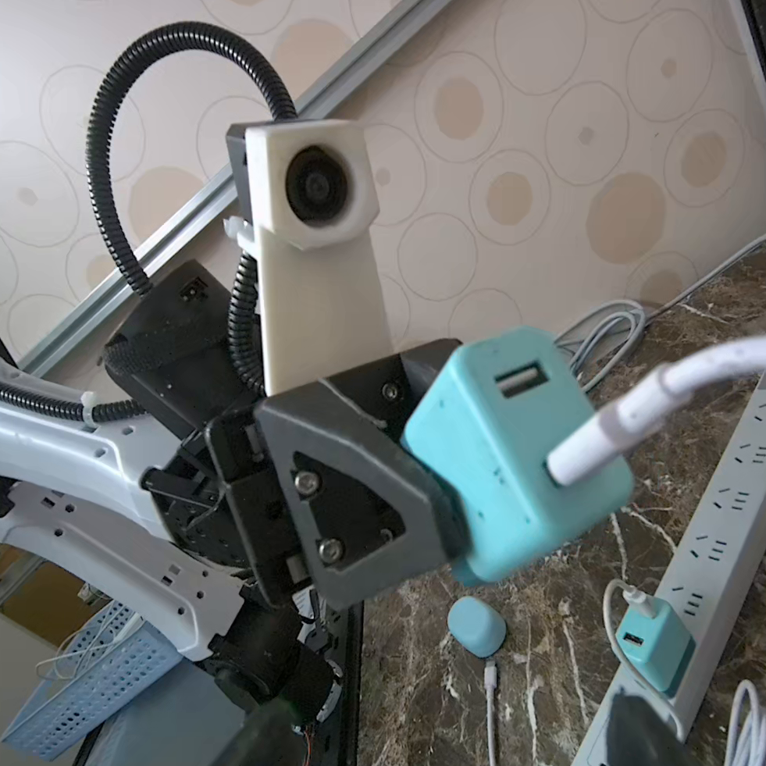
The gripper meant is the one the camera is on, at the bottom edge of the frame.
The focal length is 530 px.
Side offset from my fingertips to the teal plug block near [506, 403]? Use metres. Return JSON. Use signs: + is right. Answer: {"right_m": 0.010}
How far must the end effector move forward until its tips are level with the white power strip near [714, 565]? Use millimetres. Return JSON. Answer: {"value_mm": 228}
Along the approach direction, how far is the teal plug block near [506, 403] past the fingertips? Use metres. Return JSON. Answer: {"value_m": 0.028}
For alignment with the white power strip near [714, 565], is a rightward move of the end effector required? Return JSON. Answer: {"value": true}
